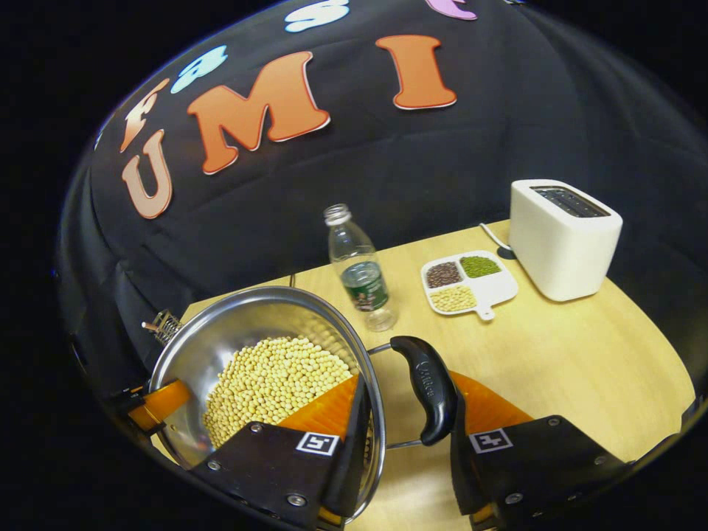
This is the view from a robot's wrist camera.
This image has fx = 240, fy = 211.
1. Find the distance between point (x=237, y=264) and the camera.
651 millimeters
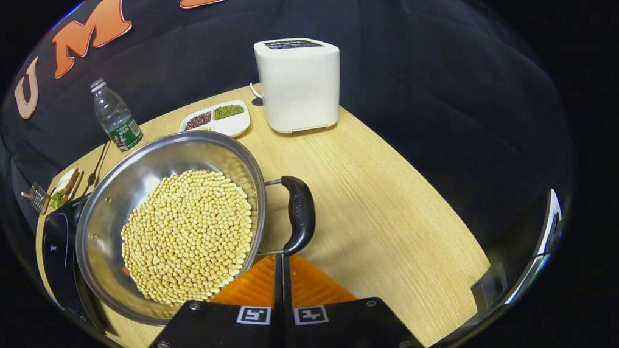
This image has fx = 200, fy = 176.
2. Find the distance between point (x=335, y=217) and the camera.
207 millimeters
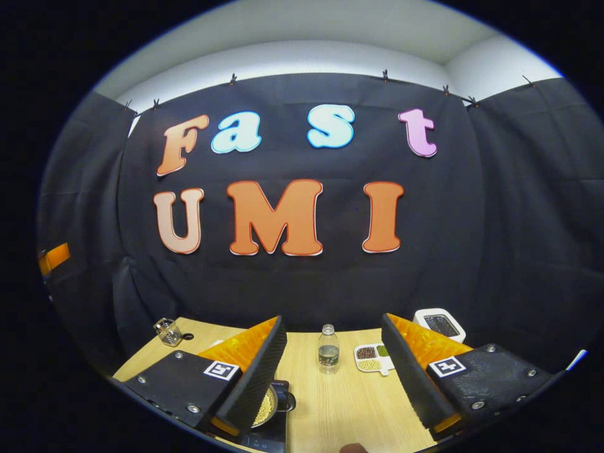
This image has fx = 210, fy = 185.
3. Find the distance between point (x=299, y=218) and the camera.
714 millimeters
